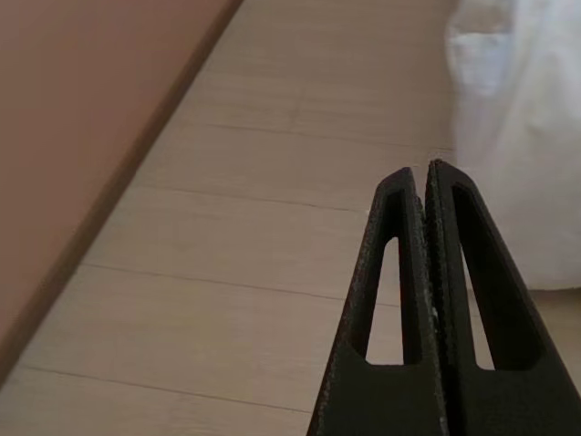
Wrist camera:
Input: At what distance from the camera does the surface at column 532, row 199 appear?
Output: around 70.3 cm
Input: Out of the surface at column 325, row 229 and the surface at column 468, row 91, which one is the farther away?
Output: the surface at column 325, row 229
Input: I need to know if the surface at column 93, row 328 is closer than 60 cm to the camera. (yes/no)
Output: no
Input: How far does the camera sit from the surface at column 425, row 6?
Output: around 160.6 cm
Input: Give me the range from the camera to the surface at column 278, row 56.
Output: around 148.9 cm
